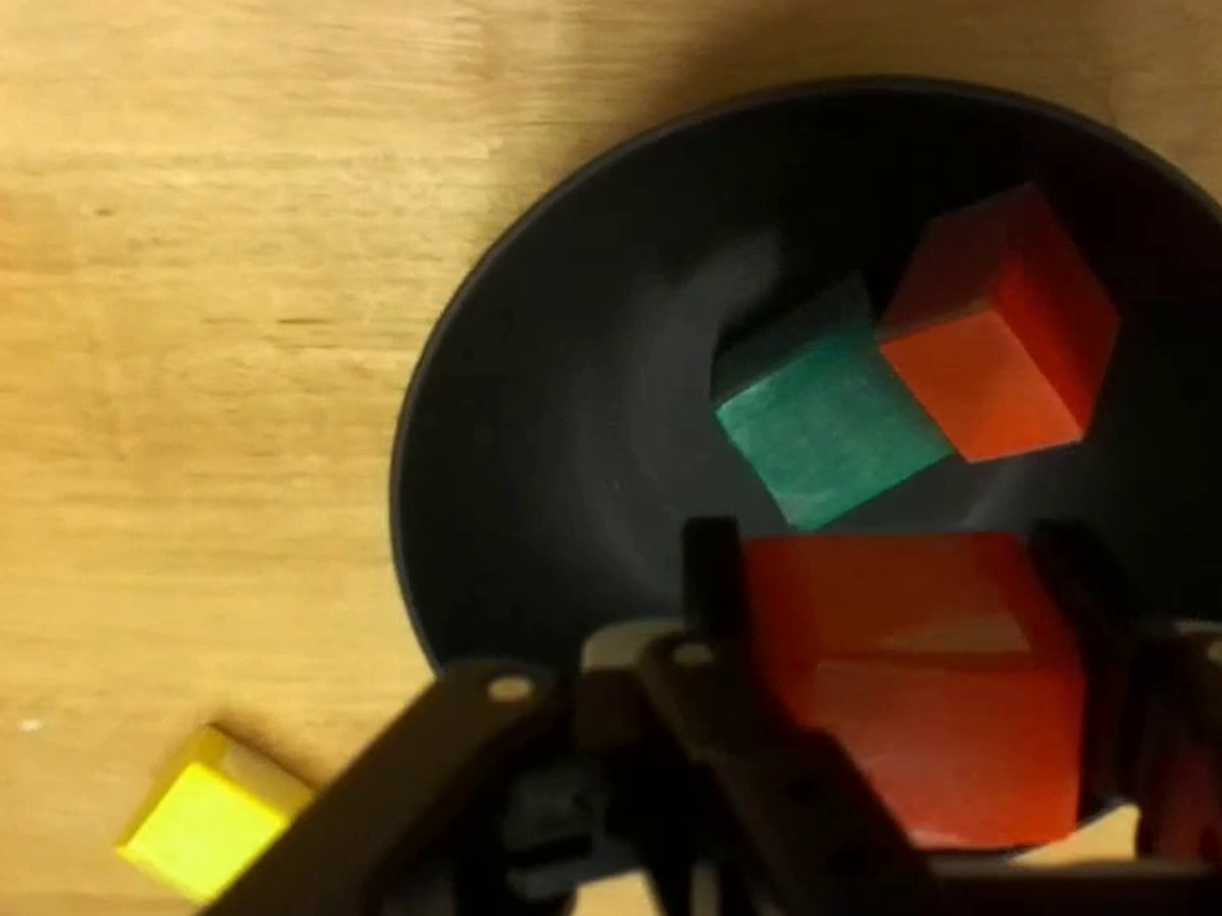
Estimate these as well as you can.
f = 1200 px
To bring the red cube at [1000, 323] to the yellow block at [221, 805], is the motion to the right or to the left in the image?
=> left
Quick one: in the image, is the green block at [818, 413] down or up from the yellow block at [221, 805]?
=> up
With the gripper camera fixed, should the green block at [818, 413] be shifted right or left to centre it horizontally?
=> left
